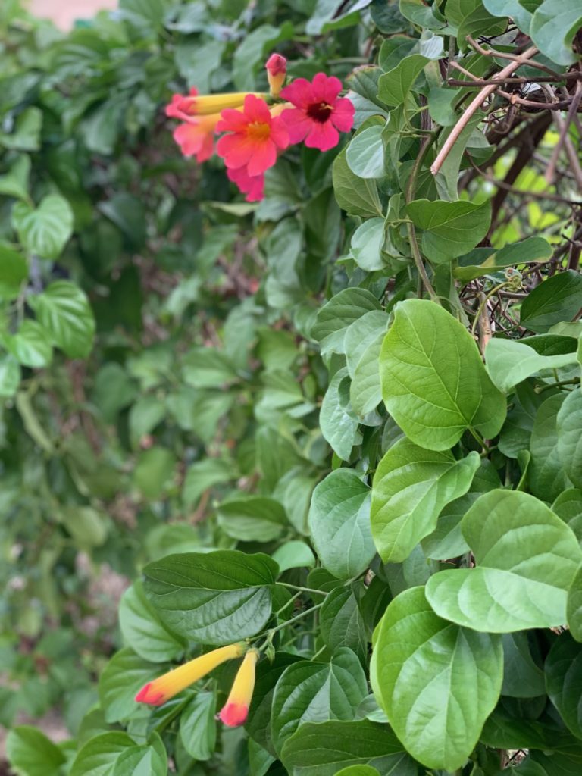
Q: Is the flower cluster at (261,123) set back farther from the camera than the orange flower tube at (186,675)?
A: Yep.
Q: Taking depth into account, what's the distance between the orange flower tube at (186,675) and the thin green stem at (302,588)?
A: 63 mm.
Q: What distance separates the green leaf at (433,680) from the branch at (476,106)?
A: 222 mm.
Q: Range to the thin green stem at (302,588)?
A: 474 mm.
Q: Please determine how far apart the flower cluster at (261,123) and the spot at (443,373) are.
A: 195 mm.
Q: Which of the green leaf at (433,680) and the spot at (209,579) is the camera farther from?
A: The spot at (209,579).
